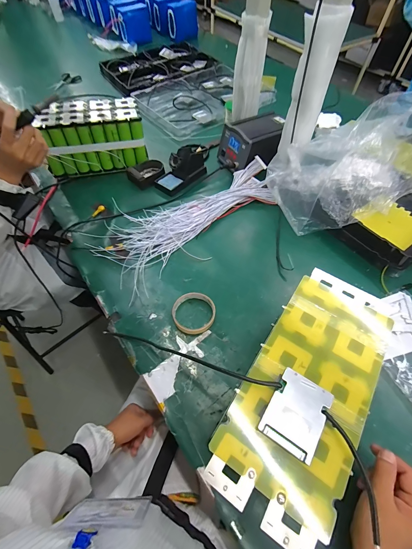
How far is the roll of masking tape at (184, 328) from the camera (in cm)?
51.5
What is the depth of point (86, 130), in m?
0.694
